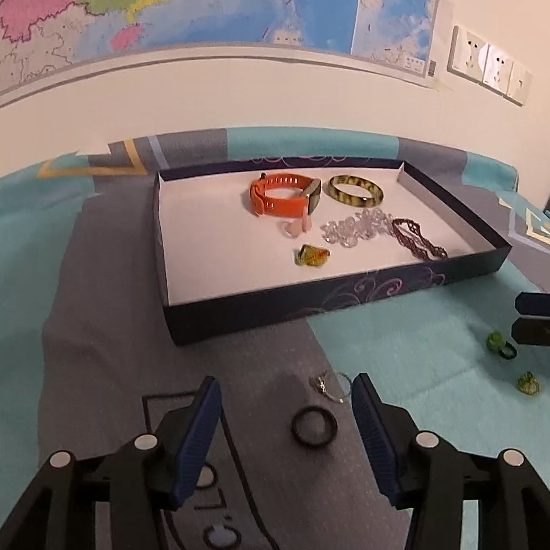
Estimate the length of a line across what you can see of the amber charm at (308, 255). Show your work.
True span ≈ 2.3 cm
Edges: (296, 253), (326, 260)
Span in pixels = √((326 − 296)² + (260 − 253)²) = 31 px
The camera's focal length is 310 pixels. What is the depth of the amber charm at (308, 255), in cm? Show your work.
Distance = focal length × true span ÷ span in pixels = 310 × 2.3 ÷ 31 = 23.0 cm
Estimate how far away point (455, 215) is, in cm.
29.1
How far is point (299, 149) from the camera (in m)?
0.360
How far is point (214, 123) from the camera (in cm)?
32.3
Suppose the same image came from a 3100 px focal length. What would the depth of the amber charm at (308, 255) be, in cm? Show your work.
Distance = focal length × true span ÷ span in pixels = 3100 × 2.3 ÷ 31 = 230.0 cm
